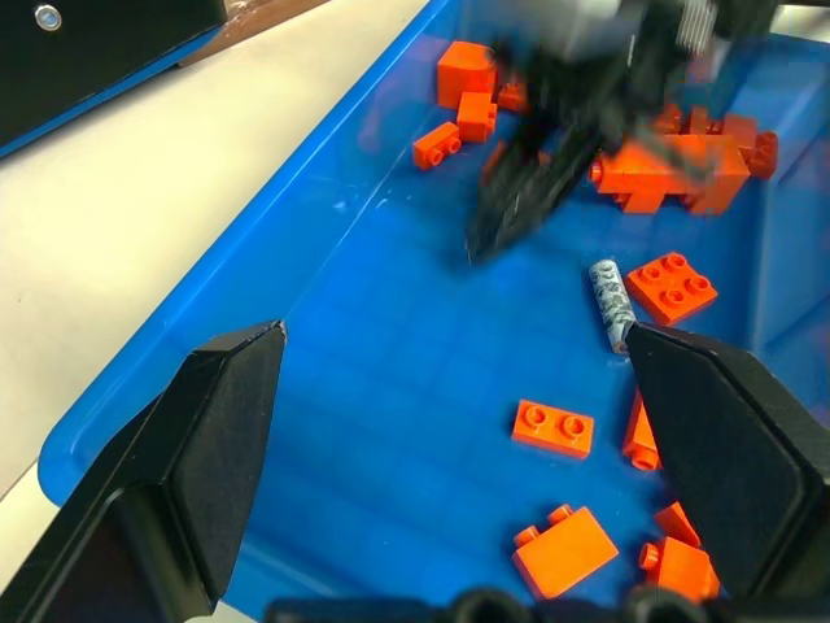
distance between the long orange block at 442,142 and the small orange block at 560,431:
6.7 inches
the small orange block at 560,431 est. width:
0.6 inches
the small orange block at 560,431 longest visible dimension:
1.1 inches
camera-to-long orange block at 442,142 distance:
11.2 inches
